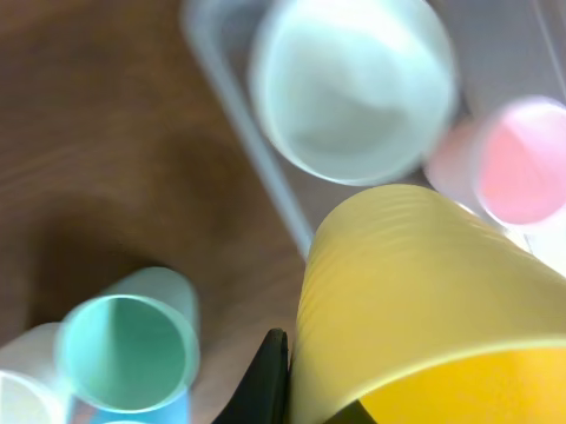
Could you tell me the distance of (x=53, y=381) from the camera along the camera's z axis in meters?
0.238

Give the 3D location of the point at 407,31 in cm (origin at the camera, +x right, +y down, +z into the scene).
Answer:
(7.5, -11.0, 22.8)

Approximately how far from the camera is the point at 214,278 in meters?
0.316

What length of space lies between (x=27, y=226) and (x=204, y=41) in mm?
194

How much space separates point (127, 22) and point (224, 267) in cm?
19.6

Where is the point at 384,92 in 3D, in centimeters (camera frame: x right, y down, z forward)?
(6.7, -7.8, 24.7)

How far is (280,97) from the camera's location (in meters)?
0.228

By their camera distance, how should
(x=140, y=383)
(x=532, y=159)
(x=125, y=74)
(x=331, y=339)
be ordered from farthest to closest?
(x=125, y=74)
(x=140, y=383)
(x=532, y=159)
(x=331, y=339)

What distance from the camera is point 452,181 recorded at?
0.249 meters

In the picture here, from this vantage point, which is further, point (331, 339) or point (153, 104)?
point (153, 104)

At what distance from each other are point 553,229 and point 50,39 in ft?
1.422

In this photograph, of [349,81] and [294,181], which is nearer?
[349,81]

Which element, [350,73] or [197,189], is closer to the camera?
[350,73]

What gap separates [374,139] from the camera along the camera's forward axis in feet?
0.824

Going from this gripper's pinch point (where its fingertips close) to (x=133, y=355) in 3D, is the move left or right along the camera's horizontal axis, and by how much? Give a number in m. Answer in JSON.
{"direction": "left", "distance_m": 0.103}

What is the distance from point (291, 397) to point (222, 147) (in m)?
0.247

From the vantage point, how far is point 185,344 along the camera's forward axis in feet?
0.782

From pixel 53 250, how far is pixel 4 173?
0.217ft

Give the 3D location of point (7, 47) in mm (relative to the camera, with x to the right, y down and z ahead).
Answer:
(-194, -116, 276)

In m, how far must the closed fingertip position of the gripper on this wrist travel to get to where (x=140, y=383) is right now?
0.195

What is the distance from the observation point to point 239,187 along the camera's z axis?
304mm

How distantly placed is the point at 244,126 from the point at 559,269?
1.015ft

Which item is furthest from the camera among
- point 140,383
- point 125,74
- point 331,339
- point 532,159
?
point 125,74

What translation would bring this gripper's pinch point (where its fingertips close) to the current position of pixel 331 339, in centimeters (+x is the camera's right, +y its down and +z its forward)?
(0.6, -0.9, -2.2)

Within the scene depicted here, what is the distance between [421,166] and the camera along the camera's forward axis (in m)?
0.308

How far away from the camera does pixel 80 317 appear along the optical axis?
0.229 metres

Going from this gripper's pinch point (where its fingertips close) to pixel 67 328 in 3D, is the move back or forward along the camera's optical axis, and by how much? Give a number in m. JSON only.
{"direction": "forward", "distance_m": 0.133}
